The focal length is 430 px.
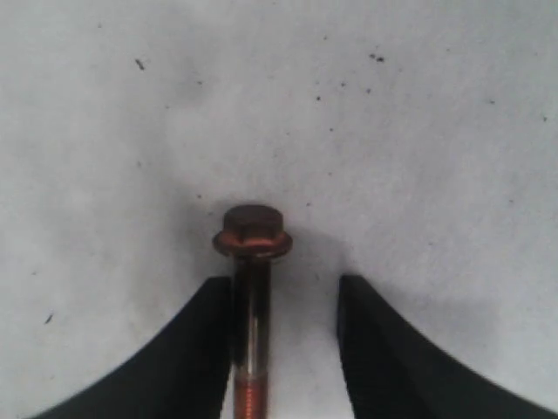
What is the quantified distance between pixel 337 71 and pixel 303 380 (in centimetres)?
8.8

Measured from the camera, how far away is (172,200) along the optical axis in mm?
120

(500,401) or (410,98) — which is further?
(410,98)

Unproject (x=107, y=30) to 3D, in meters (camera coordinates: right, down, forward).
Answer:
(-0.045, -0.042, 0.113)

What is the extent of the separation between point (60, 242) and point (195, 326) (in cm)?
6.0

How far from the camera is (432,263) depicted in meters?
0.118

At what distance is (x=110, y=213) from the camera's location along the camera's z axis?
12.2cm

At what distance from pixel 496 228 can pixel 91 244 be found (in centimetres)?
11.2

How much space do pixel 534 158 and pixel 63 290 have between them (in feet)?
0.442

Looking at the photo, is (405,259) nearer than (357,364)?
No

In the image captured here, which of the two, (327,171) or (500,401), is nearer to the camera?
(500,401)

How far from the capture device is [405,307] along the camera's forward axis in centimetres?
12.1

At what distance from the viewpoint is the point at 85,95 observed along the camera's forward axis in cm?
11.7

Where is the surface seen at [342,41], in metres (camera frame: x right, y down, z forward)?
(0.016, -0.038, 0.110)

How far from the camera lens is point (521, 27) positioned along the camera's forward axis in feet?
0.349

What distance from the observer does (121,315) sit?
12.7cm

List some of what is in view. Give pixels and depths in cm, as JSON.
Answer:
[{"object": "bolt", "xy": [251, 315], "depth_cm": 11.3}]

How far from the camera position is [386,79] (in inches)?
4.36
